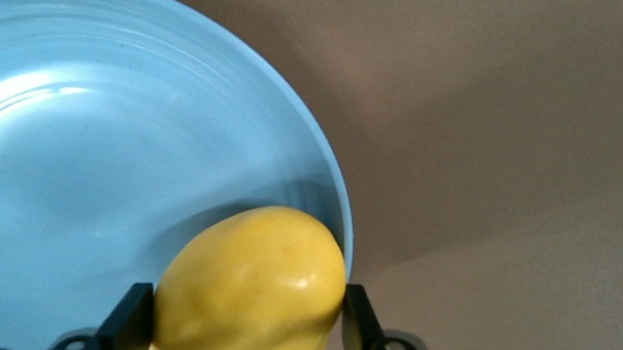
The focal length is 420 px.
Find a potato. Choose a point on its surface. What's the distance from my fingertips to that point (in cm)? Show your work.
Where the fingertips would meet: pixel (250, 301), depth ≈ 16.4 cm
Potato: pixel (248, 305), depth ≈ 13.2 cm
Forward = object depth − fingertip depth = 13.2 − 16.4 = -3.2 cm
Right of the fingertips ≈ 0.1 cm
Down from the fingertips ≈ -1.1 cm
Total distance = √(forward² + right² + down²) = √((-3.2)² + 0.1² + (-1.1)²) = 3.4 cm
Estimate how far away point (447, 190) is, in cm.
17.5
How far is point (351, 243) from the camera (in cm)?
16.1
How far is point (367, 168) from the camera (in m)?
0.170
